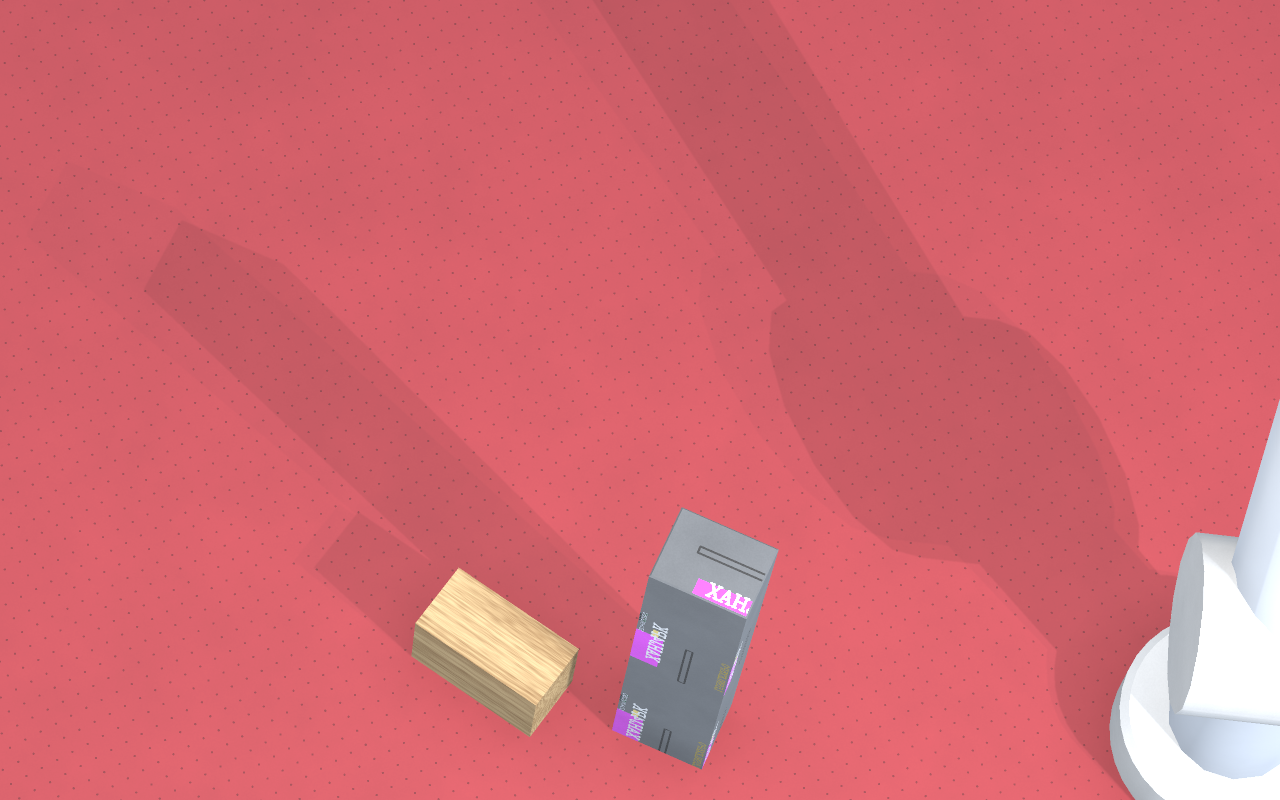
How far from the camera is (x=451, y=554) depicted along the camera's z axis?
88.38 inches

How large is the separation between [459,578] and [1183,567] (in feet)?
1.157

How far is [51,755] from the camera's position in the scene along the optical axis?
2.182 meters

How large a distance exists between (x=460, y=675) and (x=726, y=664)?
174mm

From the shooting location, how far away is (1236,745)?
215.7cm

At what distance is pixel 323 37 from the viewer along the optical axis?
2361 millimetres

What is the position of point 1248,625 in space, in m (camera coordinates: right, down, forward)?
(0.281, 0.104, 2.066)

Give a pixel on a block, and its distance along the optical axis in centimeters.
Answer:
(494, 652), 217.8 centimeters

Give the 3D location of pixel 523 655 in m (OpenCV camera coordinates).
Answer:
(-0.057, 0.124, 2.178)

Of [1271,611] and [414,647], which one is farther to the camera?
[414,647]

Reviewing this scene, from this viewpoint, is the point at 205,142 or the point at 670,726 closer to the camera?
the point at 670,726

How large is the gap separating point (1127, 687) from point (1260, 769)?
7.7cm

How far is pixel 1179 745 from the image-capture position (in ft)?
7.214

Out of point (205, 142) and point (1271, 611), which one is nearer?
point (1271, 611)

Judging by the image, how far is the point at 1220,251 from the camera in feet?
7.729

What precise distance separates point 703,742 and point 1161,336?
349mm

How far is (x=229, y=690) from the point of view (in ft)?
7.231

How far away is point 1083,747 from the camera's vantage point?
7.323 feet
